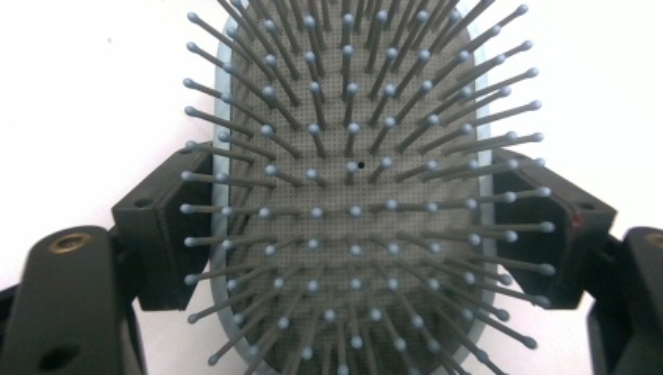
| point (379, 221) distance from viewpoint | 0.09 metres |
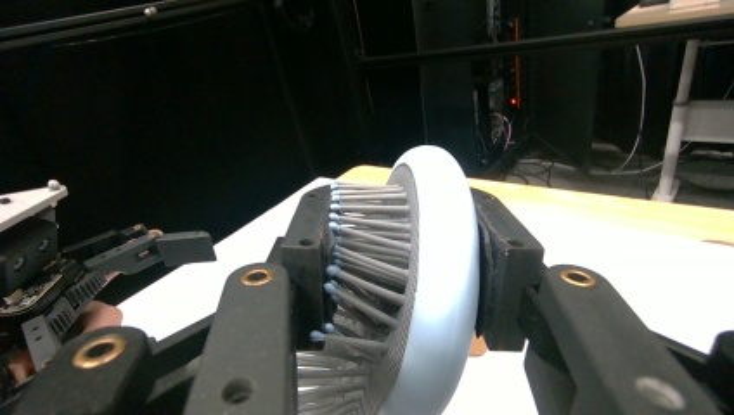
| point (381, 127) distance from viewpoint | 1.63 metres |
